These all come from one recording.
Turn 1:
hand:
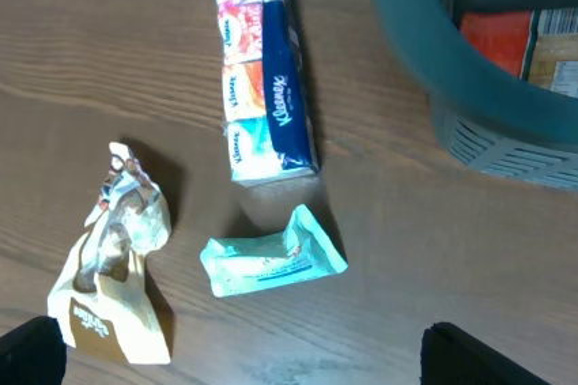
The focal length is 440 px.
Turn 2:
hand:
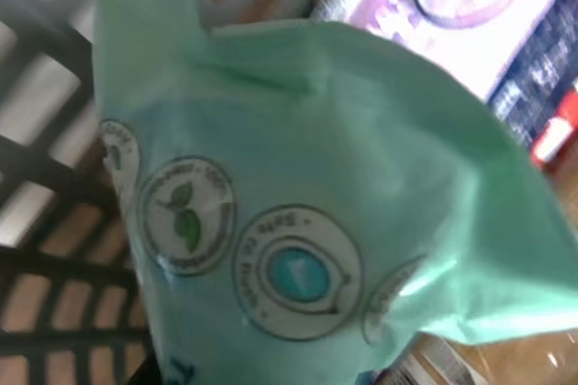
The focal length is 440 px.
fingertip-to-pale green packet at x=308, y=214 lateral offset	right 1 cm
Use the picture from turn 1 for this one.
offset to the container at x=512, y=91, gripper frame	right 9 cm, up 4 cm, forward 7 cm
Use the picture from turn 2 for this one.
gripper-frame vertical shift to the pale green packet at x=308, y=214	up 4 cm
